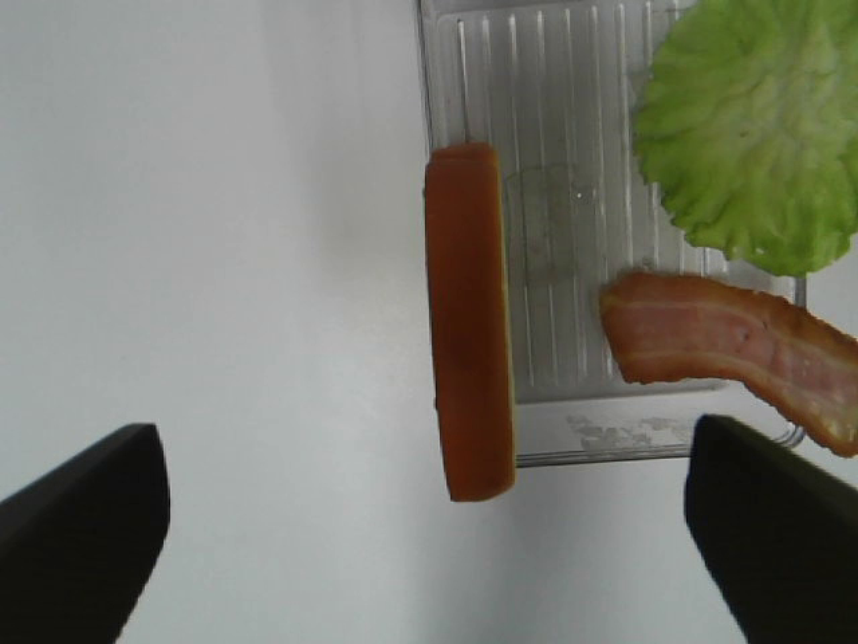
fingertip approach offset of the bacon strip at pixel (675, 328)	16 cm
the bacon strip at pixel (675, 328) lateral offset from the gripper axis	right by 11 cm
